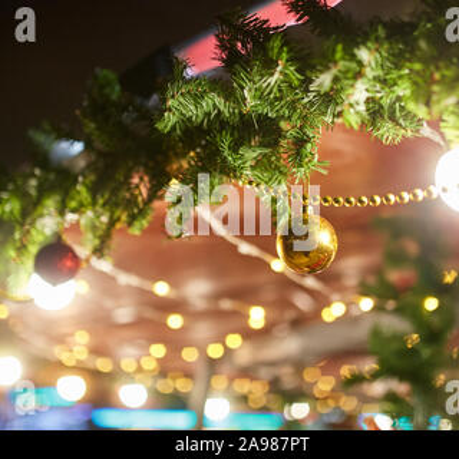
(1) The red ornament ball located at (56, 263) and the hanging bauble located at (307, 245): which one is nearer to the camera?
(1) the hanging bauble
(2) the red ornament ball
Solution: (1)
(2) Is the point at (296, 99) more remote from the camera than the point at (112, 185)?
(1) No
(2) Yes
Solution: (1)
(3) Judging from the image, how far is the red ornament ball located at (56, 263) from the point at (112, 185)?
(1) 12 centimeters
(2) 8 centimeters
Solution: (1)
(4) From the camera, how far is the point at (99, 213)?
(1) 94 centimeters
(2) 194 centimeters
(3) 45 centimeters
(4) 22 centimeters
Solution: (1)
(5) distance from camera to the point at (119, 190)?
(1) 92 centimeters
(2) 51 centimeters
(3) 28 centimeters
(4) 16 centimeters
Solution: (1)
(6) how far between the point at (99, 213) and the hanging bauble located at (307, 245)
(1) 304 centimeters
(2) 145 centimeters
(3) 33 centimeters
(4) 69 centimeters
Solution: (3)
